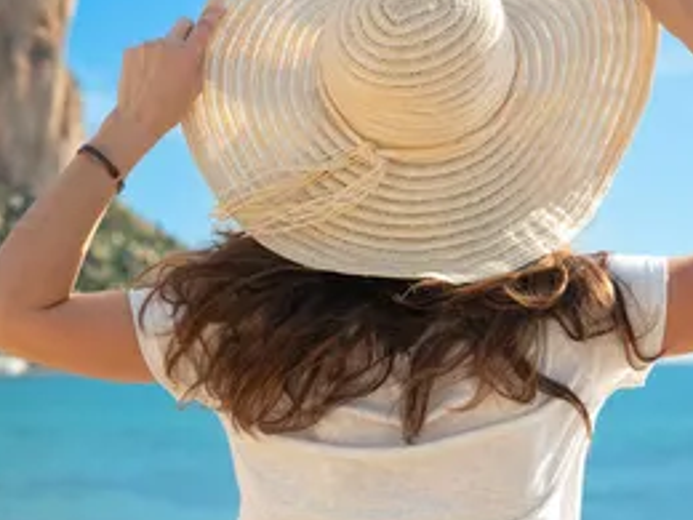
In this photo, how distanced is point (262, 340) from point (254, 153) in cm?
24

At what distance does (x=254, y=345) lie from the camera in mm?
1728

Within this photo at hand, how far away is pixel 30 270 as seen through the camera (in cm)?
185

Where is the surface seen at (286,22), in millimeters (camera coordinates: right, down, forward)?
(-68, -269, 1905)

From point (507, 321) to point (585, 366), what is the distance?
10 centimetres

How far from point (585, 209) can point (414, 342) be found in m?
0.24

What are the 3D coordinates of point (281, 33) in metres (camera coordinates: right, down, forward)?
(-0.07, -0.26, 1.90)

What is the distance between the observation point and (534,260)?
5.61ft

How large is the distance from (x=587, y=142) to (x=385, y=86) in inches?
9.2

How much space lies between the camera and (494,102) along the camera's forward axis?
175 cm

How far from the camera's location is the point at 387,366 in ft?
5.53

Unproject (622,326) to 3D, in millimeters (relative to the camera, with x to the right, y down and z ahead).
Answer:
(276, 67, 1727)

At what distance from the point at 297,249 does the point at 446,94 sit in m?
0.22

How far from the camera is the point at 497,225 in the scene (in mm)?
1736

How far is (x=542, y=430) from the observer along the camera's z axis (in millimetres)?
1693

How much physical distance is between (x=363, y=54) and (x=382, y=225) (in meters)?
0.18

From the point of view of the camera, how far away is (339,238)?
175cm

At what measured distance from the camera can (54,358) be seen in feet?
6.19
